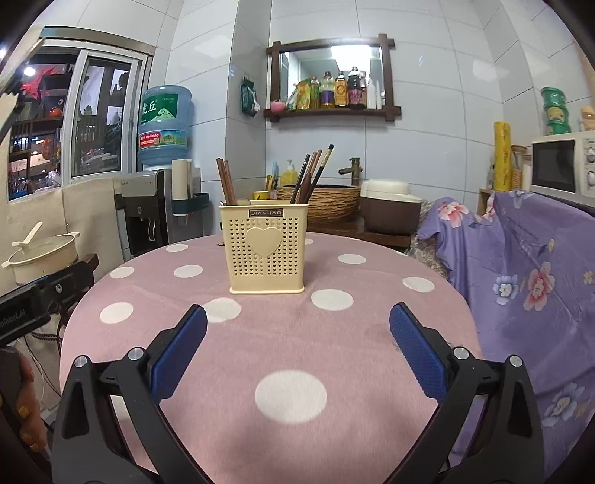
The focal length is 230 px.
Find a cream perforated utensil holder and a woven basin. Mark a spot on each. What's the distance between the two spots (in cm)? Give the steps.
Cream perforated utensil holder: at (266, 248), depth ≈ 36.6 cm
Woven basin: at (324, 201), depth ≈ 86.2 cm
Gap across the image ≈ 21.9 cm
Depth gap = 86.2 − 36.6 = 49.6 cm
Distance = √(gap across the image² + depth gap²) = √(21.9² + 49.6²) = 54.2 cm
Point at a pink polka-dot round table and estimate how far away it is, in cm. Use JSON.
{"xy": [335, 335], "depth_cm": 28.3}
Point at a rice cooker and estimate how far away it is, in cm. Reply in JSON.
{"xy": [389, 209], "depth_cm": 72.5}
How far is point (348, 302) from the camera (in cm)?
36.4
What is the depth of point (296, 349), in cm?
25.8
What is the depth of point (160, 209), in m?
0.82
